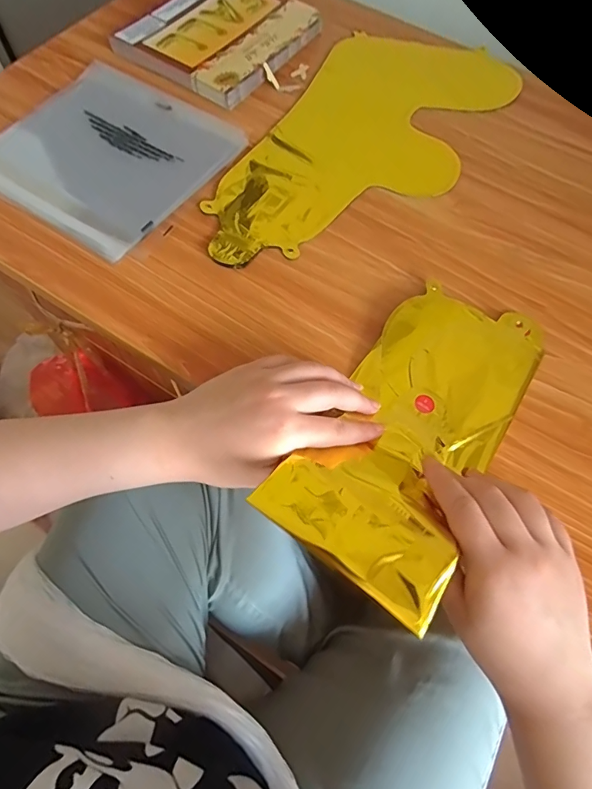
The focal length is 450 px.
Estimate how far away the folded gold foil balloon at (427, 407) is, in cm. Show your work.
Opposite edges: (524, 317), (330, 566)
Actual size ≈ 23.4 cm
Size in the image = √((524 - 330)² + (566 - 317)²) = 316 px
Depth = focal length × actual size / size in the image = 450 × 23.4 / 316 = 33.3 cm
